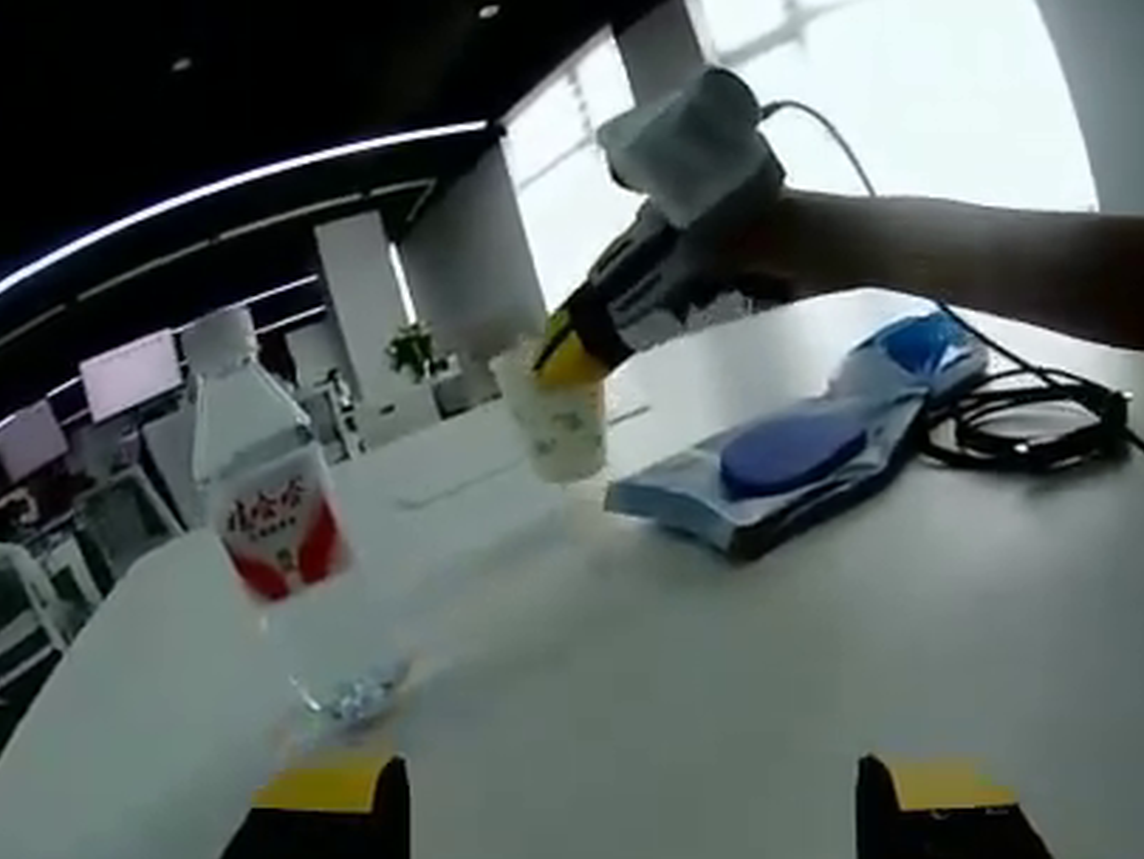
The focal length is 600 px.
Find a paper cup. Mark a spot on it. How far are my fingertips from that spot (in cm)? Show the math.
Where the fingertips would meet: at (635, 717), depth ≈ 12.4 cm
Paper cup: at (560, 419), depth ≈ 36.5 cm
Forward = object depth − fingertip depth = 36.5 − 12.4 = 24.1 cm
Right of the fingertips ≈ -5.1 cm
Down from the fingertips ≈ -9.1 cm
Straight-line distance = √(forward² + right² + down²) = √(24.1² + (-5.1)² + (-9.1)²) = 26.3 cm
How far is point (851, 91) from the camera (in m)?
2.188
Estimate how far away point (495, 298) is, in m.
5.295
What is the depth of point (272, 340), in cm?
504.1
